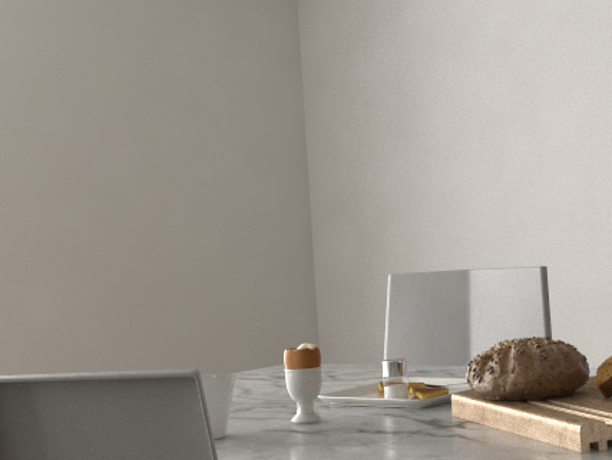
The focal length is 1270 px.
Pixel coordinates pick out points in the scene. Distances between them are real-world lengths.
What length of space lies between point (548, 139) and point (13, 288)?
199 cm

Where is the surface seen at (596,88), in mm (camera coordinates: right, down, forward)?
(1064, -521, 4568)

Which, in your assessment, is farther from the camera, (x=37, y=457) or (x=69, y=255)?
(x=69, y=255)

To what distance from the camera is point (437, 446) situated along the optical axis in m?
1.44

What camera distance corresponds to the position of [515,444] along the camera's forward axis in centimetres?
141

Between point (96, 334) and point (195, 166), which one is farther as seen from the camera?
point (195, 166)

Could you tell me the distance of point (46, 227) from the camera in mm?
4646

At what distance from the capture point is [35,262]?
461cm

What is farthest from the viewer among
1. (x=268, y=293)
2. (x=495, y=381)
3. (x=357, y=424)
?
(x=268, y=293)

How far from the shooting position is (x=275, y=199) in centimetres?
546

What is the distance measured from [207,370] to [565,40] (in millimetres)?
1909

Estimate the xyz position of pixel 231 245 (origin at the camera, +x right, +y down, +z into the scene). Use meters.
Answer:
(-0.30, 0.06, 5.26)

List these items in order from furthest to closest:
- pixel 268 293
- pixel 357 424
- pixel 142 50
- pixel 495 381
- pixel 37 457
pixel 268 293, pixel 142 50, pixel 357 424, pixel 495 381, pixel 37 457

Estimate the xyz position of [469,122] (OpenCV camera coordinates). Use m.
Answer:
(0.64, -0.42, 4.98)

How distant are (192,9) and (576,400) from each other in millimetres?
3911

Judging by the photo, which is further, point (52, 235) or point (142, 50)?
point (142, 50)

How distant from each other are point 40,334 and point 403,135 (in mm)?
1635

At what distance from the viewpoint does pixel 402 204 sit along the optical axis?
17.2ft

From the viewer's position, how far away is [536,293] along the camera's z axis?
2.60 m

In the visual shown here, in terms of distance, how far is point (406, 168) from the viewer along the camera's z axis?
5216 mm

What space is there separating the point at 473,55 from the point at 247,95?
100 cm

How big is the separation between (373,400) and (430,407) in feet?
0.29

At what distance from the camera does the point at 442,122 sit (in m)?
5.08
